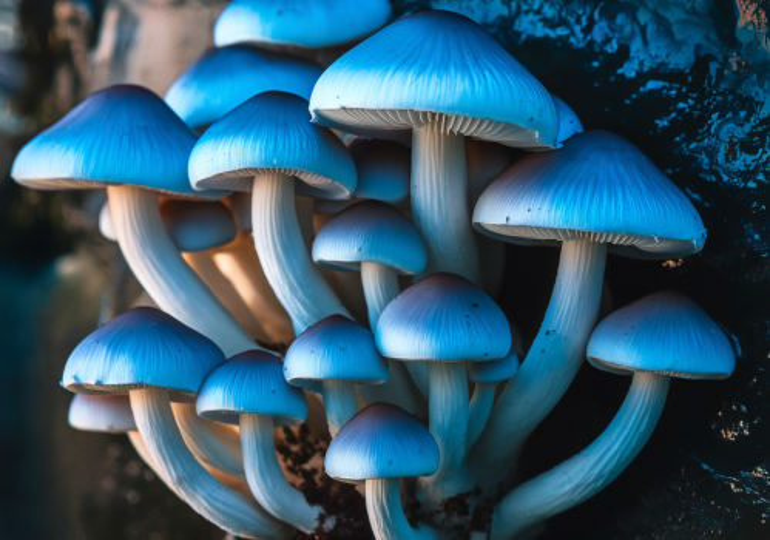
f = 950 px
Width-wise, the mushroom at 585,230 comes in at 1.9 in.
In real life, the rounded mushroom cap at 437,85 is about 1.8 in long.
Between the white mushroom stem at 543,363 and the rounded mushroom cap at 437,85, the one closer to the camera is the rounded mushroom cap.
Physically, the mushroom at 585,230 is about 3.2 in in length.
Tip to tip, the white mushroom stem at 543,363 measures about 2.5 in.
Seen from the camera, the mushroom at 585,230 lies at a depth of 8.0 in.
